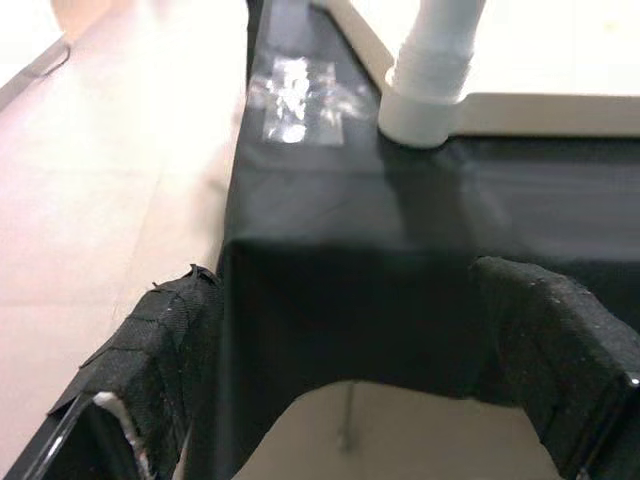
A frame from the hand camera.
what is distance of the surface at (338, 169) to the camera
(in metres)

Roughly 0.272 m

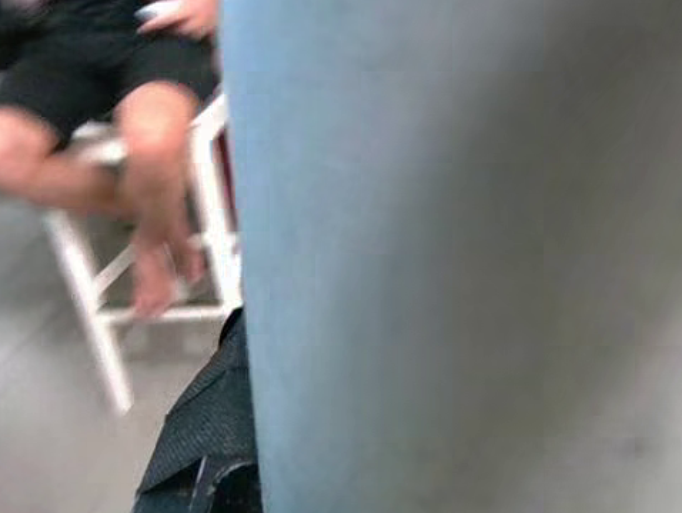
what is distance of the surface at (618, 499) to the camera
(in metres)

Roughly 0.055 m

